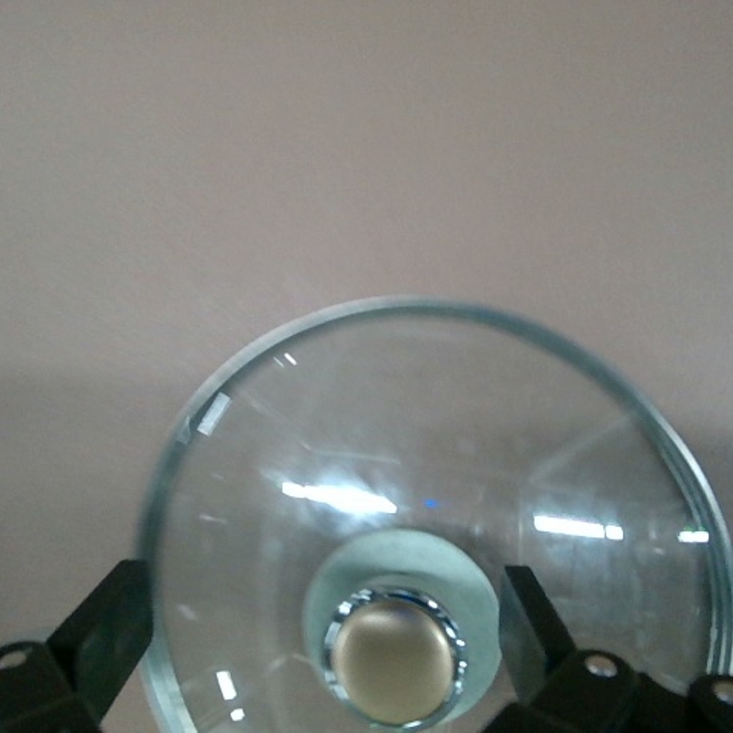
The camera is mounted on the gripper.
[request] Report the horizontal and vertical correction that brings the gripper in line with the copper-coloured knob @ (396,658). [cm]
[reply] right: 2.0, then down: 2.6
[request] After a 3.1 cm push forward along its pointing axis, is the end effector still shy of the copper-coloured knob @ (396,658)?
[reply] no
